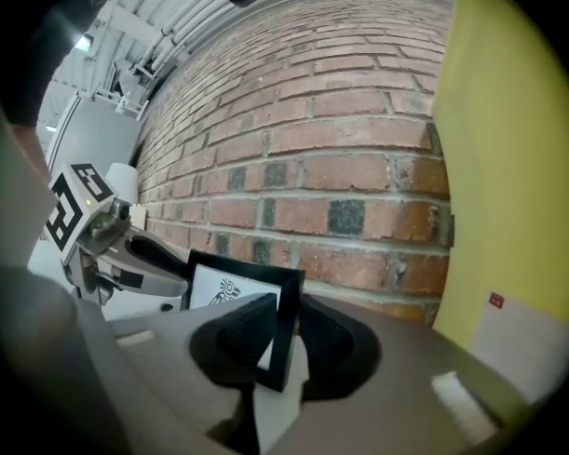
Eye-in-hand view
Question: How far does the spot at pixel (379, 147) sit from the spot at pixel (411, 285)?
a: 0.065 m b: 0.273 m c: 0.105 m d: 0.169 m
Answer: d

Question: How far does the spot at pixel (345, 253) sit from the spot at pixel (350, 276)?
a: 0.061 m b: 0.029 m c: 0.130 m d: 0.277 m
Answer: b

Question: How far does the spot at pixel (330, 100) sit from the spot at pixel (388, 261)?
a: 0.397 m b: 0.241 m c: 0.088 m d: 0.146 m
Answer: b

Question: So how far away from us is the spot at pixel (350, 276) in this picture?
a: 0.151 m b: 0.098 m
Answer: a

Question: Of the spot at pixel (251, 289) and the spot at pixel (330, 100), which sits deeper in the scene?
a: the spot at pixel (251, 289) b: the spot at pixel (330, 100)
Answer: b

